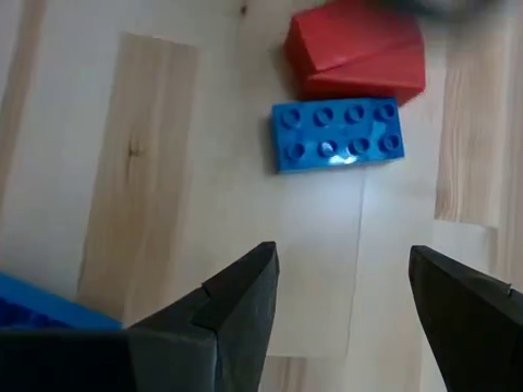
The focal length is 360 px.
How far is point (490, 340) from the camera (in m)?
0.07
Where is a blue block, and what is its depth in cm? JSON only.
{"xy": [339, 132], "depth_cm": 17.5}
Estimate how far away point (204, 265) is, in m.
0.17
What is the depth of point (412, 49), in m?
0.18
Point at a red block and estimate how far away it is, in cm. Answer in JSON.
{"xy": [354, 44], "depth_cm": 16.9}
